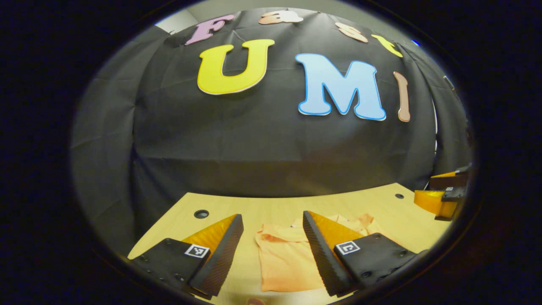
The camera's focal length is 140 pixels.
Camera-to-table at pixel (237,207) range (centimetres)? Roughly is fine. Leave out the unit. 45
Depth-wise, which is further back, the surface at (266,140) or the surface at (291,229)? surface at (266,140)
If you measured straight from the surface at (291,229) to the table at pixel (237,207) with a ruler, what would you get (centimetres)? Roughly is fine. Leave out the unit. 21
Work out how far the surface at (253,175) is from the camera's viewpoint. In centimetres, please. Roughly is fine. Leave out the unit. 50
